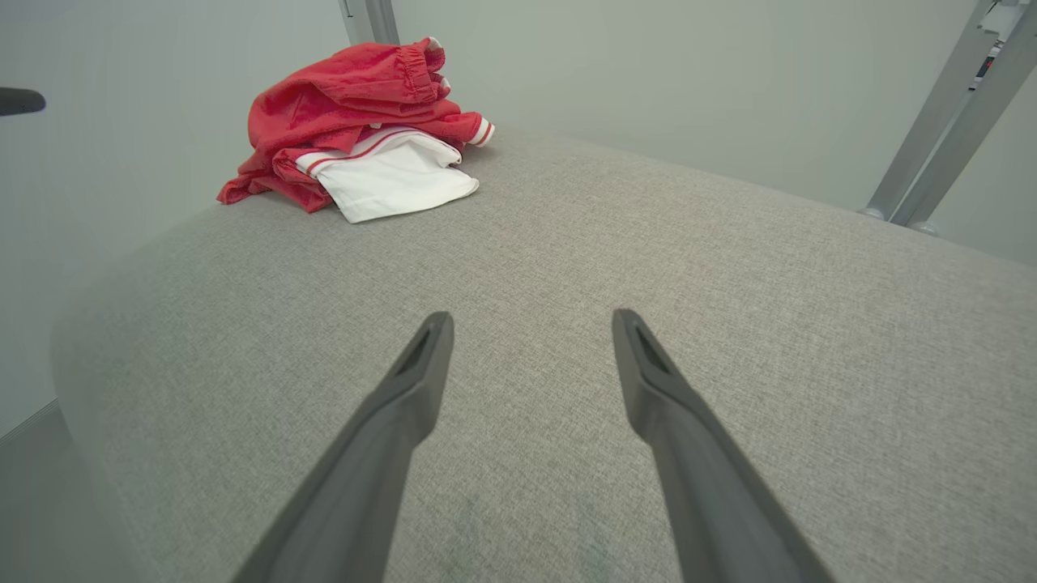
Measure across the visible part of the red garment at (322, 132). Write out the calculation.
True span ≈ 21.7 cm
Edge pixels: (238, 168), (444, 81)
Apparent span = sqrt((444 - 238)^2 + (168 - 81)^2) = 224 px
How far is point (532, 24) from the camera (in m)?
0.707
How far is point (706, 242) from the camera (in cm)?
29.0
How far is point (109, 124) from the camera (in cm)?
53.9
